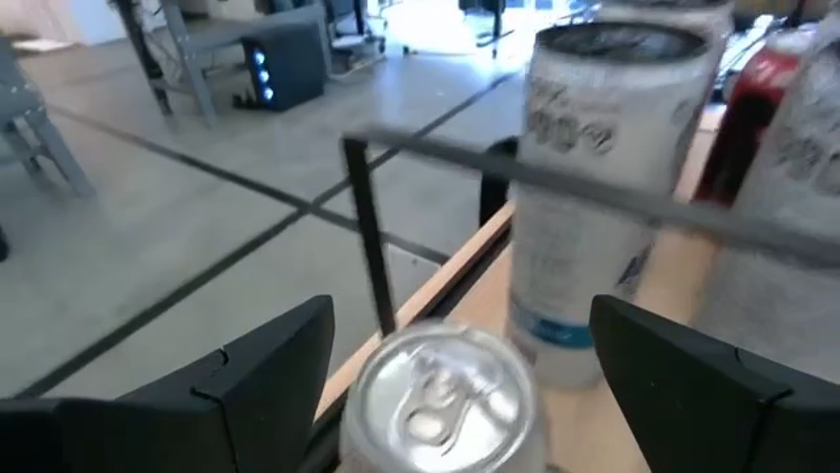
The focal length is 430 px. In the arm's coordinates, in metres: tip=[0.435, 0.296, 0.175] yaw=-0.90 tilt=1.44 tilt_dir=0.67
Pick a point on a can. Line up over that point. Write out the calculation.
Can: at (440, 402)
Where the gripper would land: (465, 392)
Offset right in the image ≈ -0.007 m
Offset up in the image ≈ -0.003 m
Image right, in the arm's axes = (cos(yaw), sin(yaw)) = (cos(-0.90), sin(-0.90)) = (0.622, -0.783)
Image up, in the arm's axes = (-sin(yaw), cos(yaw)) = (0.783, 0.622)
Move = offset right × image right + offset up × image up = -0.007 × (0.622, -0.783) + (-0.003) × (0.783, 0.622) = (-0.007, 0.004) m
Goal = tip + move = (0.435, 0.296) + (-0.007, 0.004) = (0.428, 0.300) m
Distance to move = √((-0.007)² + 0.004²) = 0.008 m
Lined up before the move (within 0.02 m)? 0.008 < 0.02, so yes
